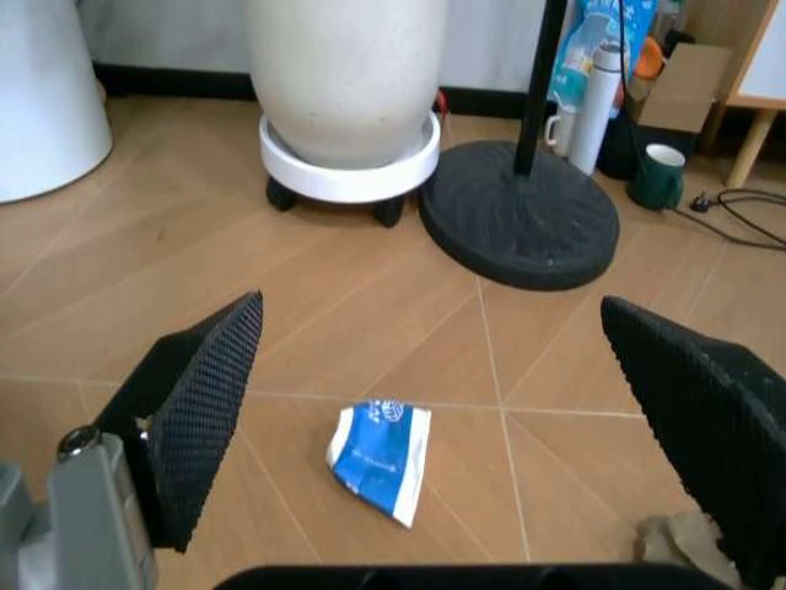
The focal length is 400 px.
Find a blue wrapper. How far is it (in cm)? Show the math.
Pixel: (378, 459)
Edges: (329, 446), (422, 469)
Size in pixels = √((422 − 329)² + (469 − 446)²) = 96 px
True size ≈ 11.1 cm
Distance = focal length × true size ÷ size in pixels = 400 × 11.1 ÷ 96 = 46.2 cm
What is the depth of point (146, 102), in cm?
114.7
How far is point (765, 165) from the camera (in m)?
1.055
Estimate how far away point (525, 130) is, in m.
0.783
